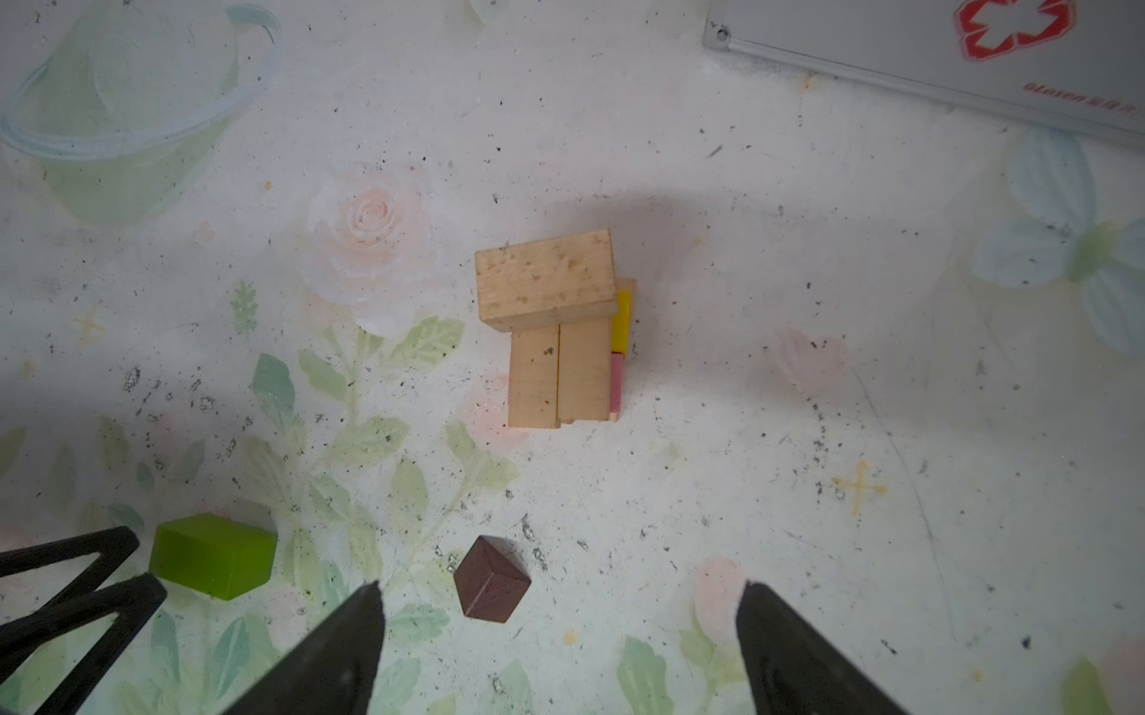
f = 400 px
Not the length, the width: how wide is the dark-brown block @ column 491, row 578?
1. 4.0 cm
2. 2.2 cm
1. 4.0 cm
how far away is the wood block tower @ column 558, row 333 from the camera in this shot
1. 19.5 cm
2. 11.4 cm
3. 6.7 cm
1. 19.5 cm
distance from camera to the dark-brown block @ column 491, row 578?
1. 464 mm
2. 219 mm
2. 219 mm
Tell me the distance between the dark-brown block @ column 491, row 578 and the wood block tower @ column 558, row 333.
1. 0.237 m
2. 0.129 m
2. 0.129 m
